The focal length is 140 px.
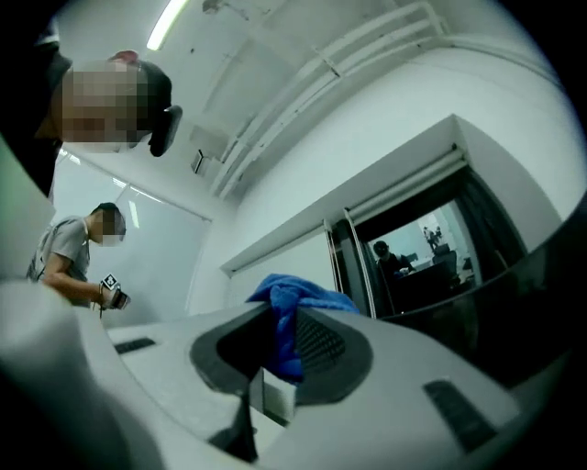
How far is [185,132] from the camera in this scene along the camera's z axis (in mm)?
1757

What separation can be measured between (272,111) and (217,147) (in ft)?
4.557

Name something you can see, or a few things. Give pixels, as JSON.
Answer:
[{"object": "cloth", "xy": [289, 317]}]

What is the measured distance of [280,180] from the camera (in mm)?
1196

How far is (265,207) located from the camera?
3.878 feet

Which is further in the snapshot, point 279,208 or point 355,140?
point 279,208

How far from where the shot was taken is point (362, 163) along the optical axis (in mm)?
551

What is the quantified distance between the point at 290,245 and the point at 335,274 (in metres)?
0.409

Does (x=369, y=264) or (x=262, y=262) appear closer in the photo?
(x=369, y=264)

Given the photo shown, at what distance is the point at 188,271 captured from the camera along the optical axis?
126.8 centimetres

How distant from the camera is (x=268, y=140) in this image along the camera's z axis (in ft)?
4.166

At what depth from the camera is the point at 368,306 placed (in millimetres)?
521

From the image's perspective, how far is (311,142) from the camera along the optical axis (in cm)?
106.4

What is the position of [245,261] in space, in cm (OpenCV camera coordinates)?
(-40.9, 27.7, 132.0)

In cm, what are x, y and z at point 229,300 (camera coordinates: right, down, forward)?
(-60.4, 71.5, 132.2)

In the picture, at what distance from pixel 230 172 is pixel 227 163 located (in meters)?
0.203

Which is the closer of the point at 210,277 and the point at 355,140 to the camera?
the point at 355,140

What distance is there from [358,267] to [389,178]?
0.463 meters
